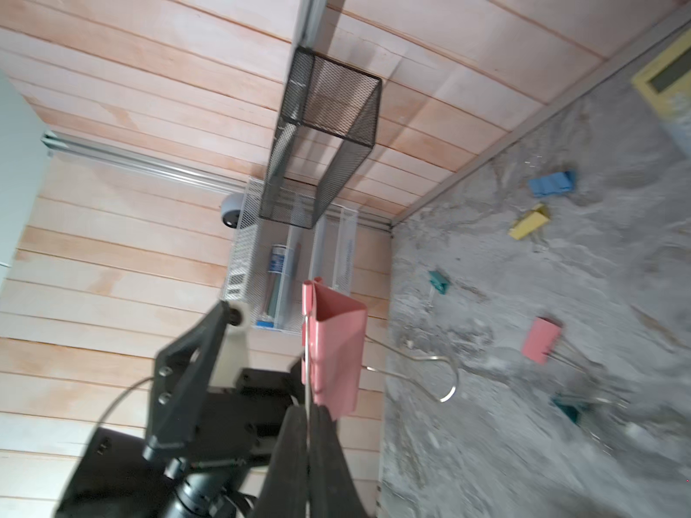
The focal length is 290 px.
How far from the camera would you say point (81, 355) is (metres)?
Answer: 0.579
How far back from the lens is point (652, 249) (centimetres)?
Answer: 32.9
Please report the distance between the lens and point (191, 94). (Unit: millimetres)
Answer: 488
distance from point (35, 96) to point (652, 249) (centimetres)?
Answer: 99.1
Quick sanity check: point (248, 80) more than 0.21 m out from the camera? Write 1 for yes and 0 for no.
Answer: 1
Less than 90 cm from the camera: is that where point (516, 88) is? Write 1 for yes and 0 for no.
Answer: 1
